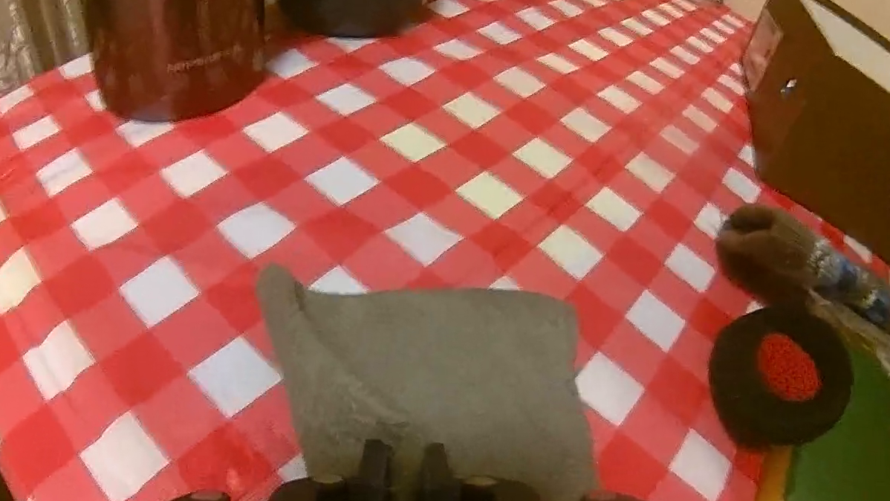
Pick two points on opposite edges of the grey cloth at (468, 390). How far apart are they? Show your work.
True size ≈ 11.5 cm
Edges: (283, 371), (580, 403)
Size in the image = sqrt((580 - 283)^2 + (403 - 371)^2) = 299 px
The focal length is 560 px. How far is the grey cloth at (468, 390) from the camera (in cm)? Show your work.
Distance from the camera = focal length * true size / size in the image = 560 * 11.5 / 299 = 21.5 cm
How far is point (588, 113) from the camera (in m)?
0.343
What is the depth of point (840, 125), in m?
0.269
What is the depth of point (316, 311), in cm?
21.7
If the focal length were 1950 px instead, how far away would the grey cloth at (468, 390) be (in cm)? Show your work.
Distance from the camera = focal length * true size / size in the image = 1950 * 11.5 / 299 = 75.0 cm
